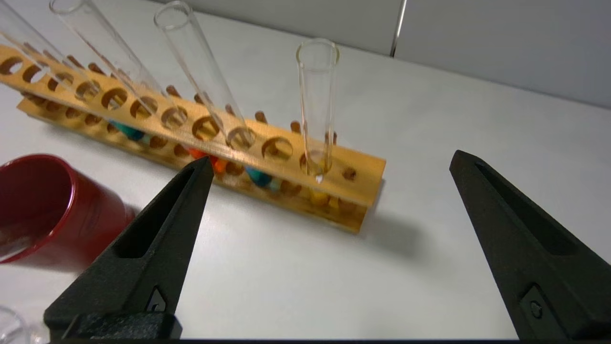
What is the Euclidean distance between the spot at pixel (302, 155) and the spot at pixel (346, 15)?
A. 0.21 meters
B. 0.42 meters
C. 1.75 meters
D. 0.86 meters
A
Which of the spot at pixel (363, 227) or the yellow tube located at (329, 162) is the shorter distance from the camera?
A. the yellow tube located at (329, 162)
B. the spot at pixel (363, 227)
A
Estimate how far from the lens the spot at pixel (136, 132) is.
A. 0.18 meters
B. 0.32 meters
B
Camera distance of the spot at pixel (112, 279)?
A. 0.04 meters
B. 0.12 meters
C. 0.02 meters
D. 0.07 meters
D
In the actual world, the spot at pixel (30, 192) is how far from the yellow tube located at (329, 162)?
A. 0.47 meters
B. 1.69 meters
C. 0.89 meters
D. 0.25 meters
D
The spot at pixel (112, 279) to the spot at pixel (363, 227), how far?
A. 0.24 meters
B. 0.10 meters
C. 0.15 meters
A
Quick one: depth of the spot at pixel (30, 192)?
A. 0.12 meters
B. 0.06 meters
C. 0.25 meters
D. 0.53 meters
C
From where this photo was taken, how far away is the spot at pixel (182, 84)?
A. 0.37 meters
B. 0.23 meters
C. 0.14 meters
A
